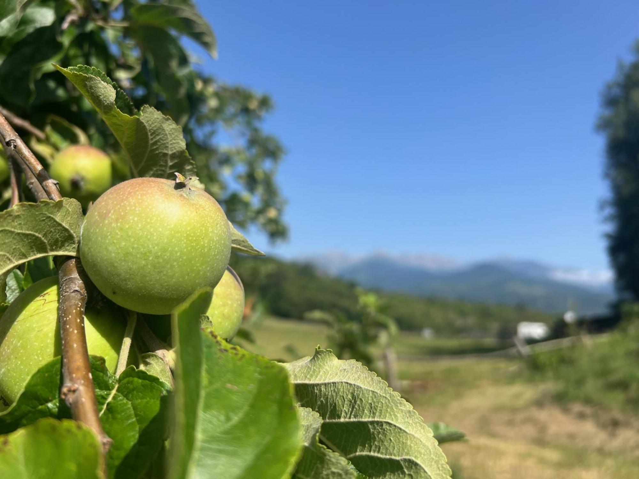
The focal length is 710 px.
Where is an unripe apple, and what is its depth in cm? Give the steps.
Location: (154, 244)
Edges: (80, 253), (229, 234)
Size in pixels = sqrt((229 - 80)**2 + (253 - 234)**2) = 150 px
True size ~ 6.1 cm
Depth = focal length * true size / size in pixels = 710 * 6.1 / 150 = 28.9 cm
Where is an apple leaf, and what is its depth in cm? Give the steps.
Location: (133, 126)
Edges: (54, 65), (196, 175)
Size in pixels = sqrt((196 - 54)**2 + (175 - 65)**2) = 180 px
True size ~ 7.5 cm
Depth = focal length * true size / size in pixels = 710 * 7.5 / 180 = 29.6 cm
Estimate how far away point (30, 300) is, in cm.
28.8
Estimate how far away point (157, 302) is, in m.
0.288
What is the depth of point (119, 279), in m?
0.287
